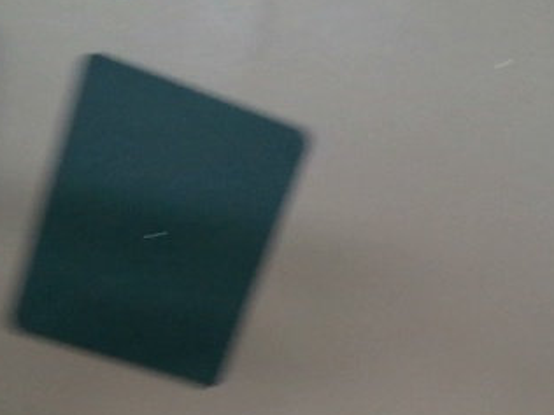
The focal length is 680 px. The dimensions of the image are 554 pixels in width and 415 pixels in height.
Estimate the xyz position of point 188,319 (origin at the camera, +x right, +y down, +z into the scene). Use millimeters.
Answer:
(-66, 84, 500)

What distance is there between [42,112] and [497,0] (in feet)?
1.052

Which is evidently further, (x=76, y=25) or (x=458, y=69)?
(x=458, y=69)

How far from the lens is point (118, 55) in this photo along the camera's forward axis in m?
0.463

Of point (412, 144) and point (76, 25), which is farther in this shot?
point (412, 144)

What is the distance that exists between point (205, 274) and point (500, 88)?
250 mm

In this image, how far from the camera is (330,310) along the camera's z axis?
0.512 m

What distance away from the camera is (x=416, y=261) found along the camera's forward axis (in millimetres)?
514

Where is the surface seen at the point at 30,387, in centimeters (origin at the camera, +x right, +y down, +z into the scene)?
(-18.5, 13.5, 49.4)

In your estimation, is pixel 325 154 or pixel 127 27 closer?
pixel 127 27

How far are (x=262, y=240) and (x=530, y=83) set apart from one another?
0.223m

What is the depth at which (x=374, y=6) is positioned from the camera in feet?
1.570

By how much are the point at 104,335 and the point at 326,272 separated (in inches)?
6.77

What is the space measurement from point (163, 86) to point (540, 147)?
0.276 metres

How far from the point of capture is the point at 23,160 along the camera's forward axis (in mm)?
467

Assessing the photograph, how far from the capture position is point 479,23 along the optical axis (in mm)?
489

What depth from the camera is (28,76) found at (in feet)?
1.505

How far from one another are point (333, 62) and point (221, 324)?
205 mm

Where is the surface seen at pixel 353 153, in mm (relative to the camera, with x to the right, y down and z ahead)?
(54, -38, 494)

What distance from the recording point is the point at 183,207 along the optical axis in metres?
0.485

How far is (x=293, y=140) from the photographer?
0.487 metres
